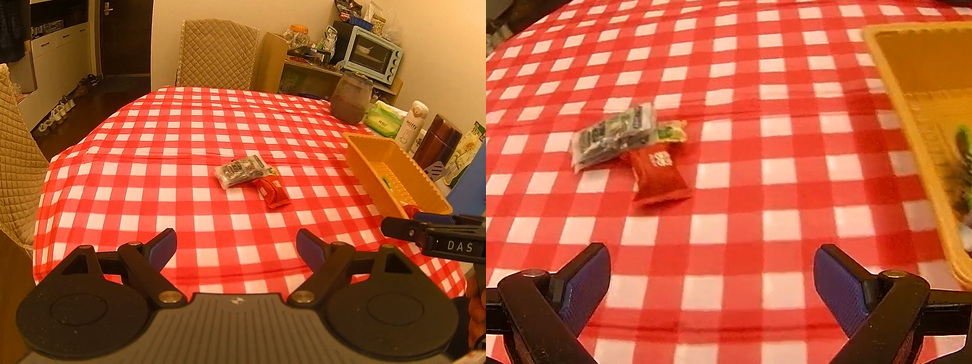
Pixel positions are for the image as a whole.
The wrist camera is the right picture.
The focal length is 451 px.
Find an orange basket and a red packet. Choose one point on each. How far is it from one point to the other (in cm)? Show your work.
Orange basket: pixel (954, 41), depth ≈ 38.5 cm
Red packet: pixel (658, 176), depth ≈ 36.4 cm
Gap in the image plane ≈ 30.7 cm
Depth gap = 38.5 - 36.4 = 2.1 cm
Distance = √(gap in the image plane² + depth gap²) = √(30.7² + 2.1²) = 30.8 cm
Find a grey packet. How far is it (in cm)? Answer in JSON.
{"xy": [613, 136], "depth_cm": 39.3}
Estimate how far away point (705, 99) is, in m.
0.46
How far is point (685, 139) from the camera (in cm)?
40.3
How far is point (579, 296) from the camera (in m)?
0.10
